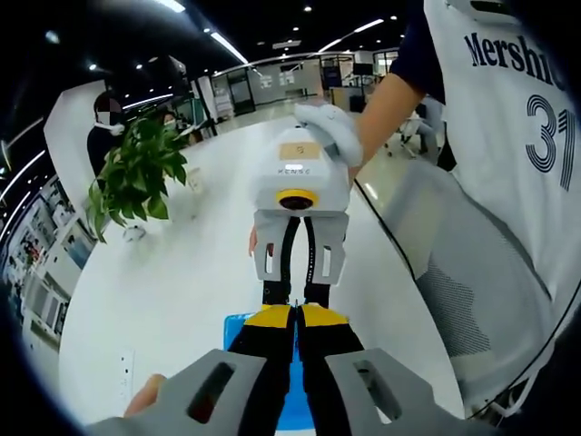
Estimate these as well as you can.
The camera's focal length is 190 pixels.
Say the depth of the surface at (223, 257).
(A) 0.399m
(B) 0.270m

A

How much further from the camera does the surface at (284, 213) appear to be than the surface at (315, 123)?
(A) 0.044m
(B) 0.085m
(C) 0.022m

A

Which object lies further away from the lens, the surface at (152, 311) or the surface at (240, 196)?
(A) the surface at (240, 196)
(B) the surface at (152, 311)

A

